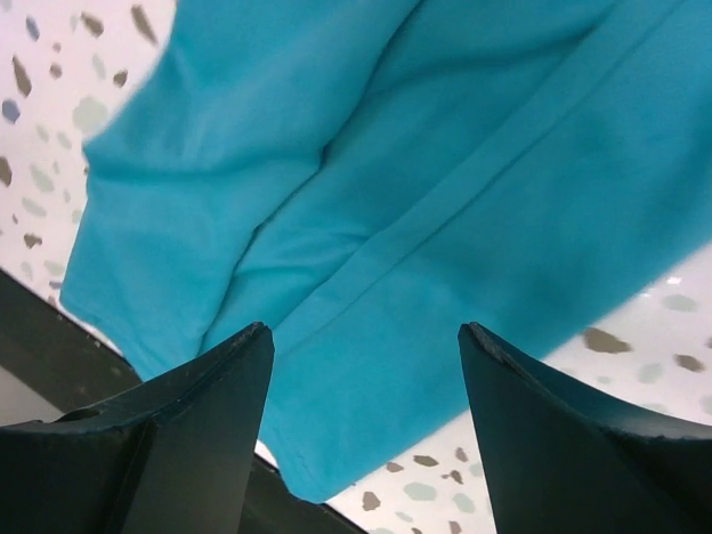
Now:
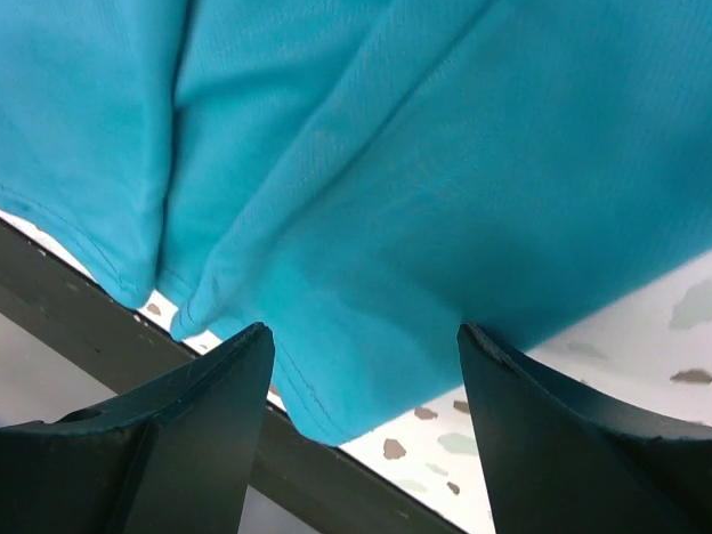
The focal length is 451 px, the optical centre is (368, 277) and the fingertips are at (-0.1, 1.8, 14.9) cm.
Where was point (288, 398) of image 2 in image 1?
[282, 462]
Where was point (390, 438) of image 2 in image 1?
[368, 491]
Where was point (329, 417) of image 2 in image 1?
[313, 478]
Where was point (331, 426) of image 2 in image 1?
[314, 485]
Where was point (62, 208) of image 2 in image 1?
[126, 325]
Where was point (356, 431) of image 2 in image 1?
[334, 489]
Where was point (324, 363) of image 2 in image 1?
[312, 438]
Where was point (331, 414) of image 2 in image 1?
[314, 476]
